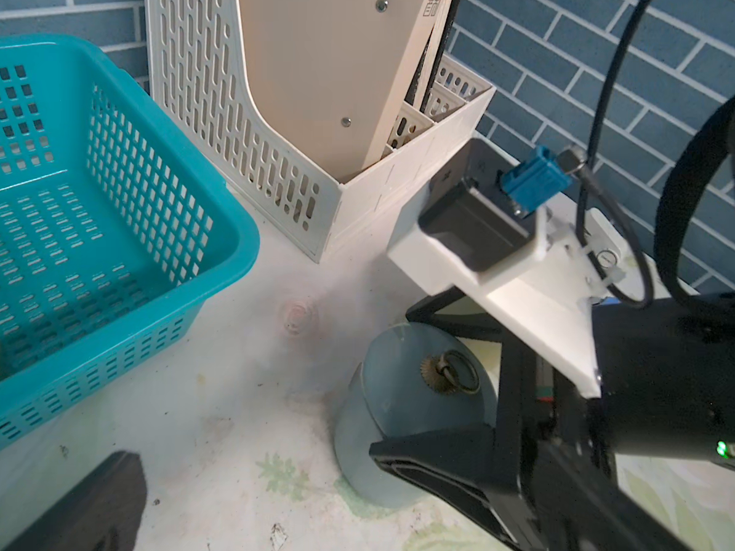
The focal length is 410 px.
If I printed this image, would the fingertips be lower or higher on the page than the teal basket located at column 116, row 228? lower
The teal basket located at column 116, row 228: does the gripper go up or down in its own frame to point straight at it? down
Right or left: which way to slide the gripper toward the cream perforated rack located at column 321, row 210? left
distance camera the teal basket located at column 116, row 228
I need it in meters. 0.352 m
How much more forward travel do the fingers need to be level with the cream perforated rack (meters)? 0.256 m
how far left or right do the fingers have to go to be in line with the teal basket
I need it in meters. 0.190 m to the left
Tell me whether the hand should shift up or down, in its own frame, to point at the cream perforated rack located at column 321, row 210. down
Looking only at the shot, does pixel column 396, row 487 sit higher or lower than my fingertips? lower
